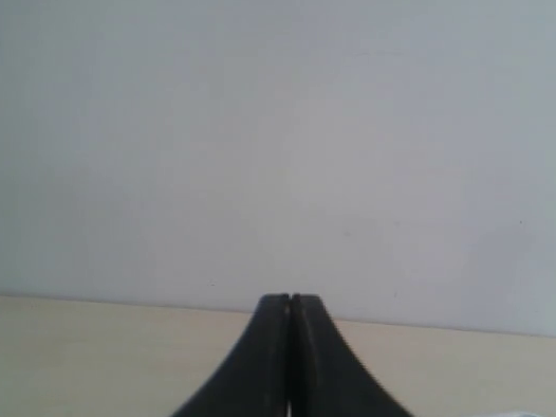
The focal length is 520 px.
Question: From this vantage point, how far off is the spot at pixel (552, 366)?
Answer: 0.656m

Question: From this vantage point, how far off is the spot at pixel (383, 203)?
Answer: 0.662m

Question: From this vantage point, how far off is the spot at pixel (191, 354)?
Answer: 0.587m

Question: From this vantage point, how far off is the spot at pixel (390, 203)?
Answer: 0.663m

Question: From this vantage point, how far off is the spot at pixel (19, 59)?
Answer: 0.595m

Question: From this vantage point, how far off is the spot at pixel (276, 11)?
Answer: 0.580m

